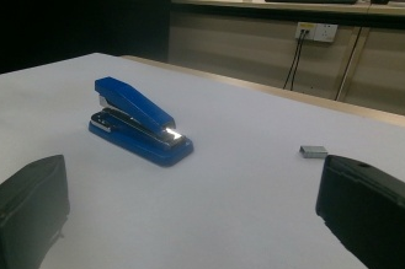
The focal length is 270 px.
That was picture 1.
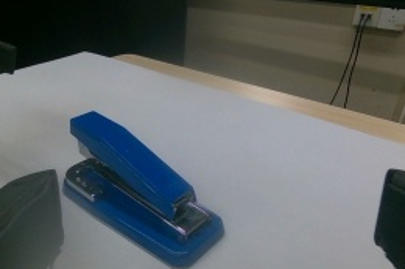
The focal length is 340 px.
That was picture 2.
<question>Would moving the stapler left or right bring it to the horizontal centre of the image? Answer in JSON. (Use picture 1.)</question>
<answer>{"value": "right"}</answer>
